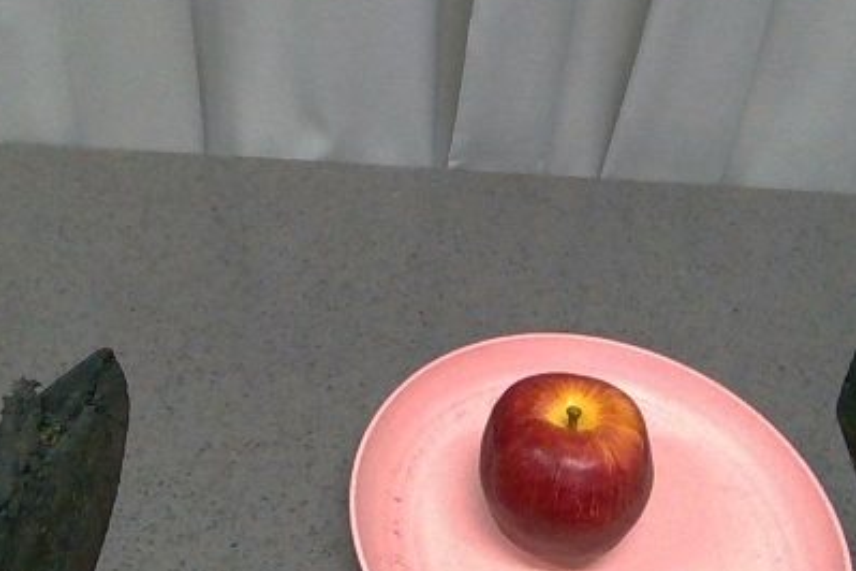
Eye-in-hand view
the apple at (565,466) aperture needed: 7 cm
